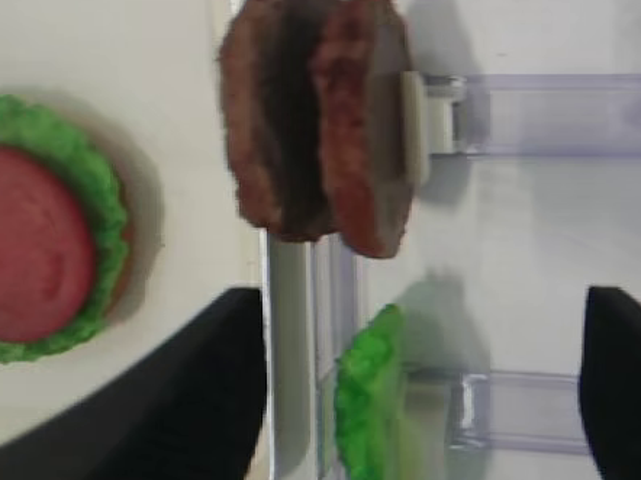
How far must you still advance to be level with the lettuce leaf located at (3, 119) (inches)? Approximately 6.9 inches.
how far sideways is the lettuce leaf located at (3, 119) from the tool tip
(Unit: inches) 6.7 inches left.
Which way should you move, and how far in each direction, so you point directly at the patty located at (273, 35) (inches)? 1.7 inches left, 1.3 inches up.
The patty located at (273, 35): still ahead of the fingertips after they advance 7 inches in the direction they face? (yes/no) No.
